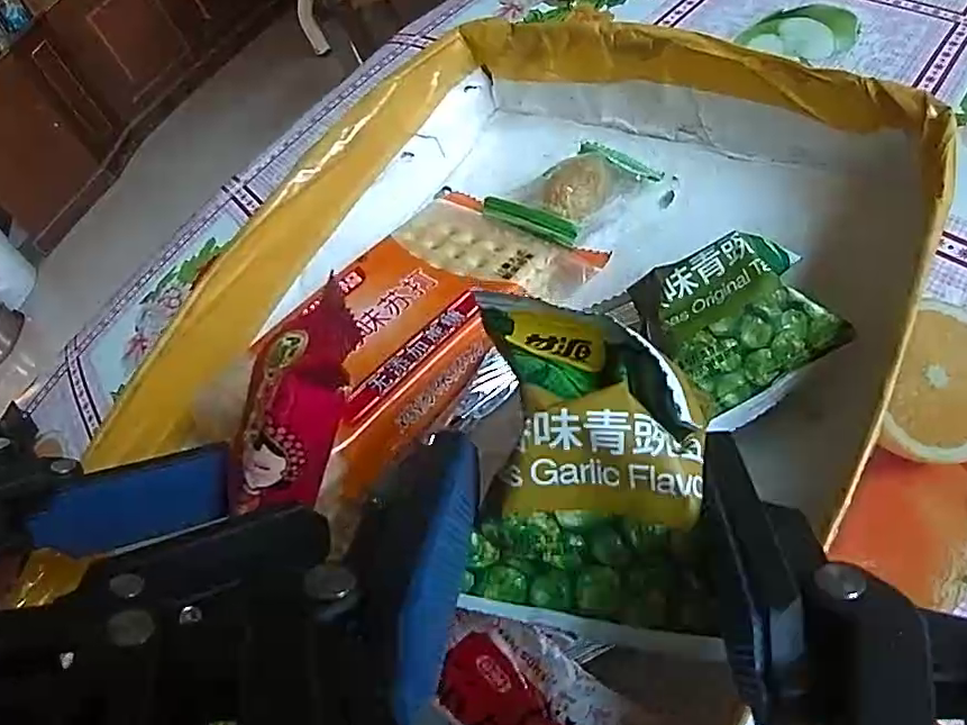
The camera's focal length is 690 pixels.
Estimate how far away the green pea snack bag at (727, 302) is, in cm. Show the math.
Physical span: about 4.0 cm
Opposite edges: (692, 254), (789, 389)
Span in the image = sqrt((789 - 692)^2 + (389 - 254)^2) = 166 px
Distance from the camera = focal length * physical span / span in the image = 690 * 4.0 / 166 = 16.6 cm
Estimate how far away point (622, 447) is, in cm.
10.4
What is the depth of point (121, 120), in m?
2.25
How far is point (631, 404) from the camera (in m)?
0.11
